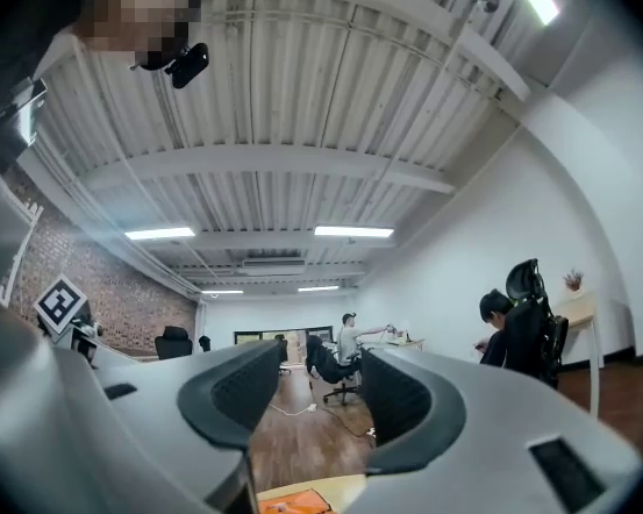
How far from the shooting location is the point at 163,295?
12.627 ft

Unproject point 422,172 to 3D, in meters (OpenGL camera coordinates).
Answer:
(1.435, 1.192, -2.175)

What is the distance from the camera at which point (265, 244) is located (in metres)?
3.285

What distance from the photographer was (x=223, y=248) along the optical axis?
3133 mm

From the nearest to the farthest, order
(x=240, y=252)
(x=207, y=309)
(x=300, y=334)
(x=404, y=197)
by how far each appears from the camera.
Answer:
(x=404, y=197) < (x=240, y=252) < (x=207, y=309) < (x=300, y=334)

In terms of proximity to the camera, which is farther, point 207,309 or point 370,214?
point 207,309

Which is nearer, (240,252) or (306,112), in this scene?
(306,112)

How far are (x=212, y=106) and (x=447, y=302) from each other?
424.4 centimetres

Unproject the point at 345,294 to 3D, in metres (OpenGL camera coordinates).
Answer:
(0.840, -1.299, -5.955)

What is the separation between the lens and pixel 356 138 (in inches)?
72.41

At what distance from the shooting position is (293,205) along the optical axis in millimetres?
2790

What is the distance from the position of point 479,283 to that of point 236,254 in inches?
190.66

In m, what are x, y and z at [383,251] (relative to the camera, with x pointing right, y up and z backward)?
(1.651, 0.140, -4.593)

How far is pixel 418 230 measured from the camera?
3210 mm

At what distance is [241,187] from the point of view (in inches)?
89.92

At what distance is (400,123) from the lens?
65.67 inches

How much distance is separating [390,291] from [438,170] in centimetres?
304.0

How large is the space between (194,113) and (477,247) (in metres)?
3.889

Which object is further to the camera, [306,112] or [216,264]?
[216,264]

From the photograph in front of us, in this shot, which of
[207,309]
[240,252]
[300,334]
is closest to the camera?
[240,252]

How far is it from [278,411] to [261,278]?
12.412 ft

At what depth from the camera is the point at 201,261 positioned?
344.0 cm

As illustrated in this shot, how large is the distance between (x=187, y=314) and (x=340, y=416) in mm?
5924
